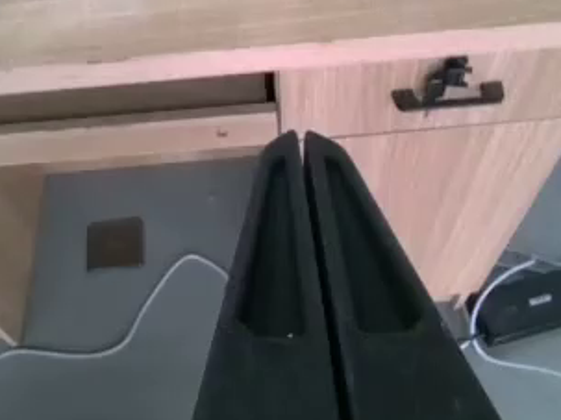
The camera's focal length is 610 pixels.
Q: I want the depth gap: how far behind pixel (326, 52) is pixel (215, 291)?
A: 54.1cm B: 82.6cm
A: A
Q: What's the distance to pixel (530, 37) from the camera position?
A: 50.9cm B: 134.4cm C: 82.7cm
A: A
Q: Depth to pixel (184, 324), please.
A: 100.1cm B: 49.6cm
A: A
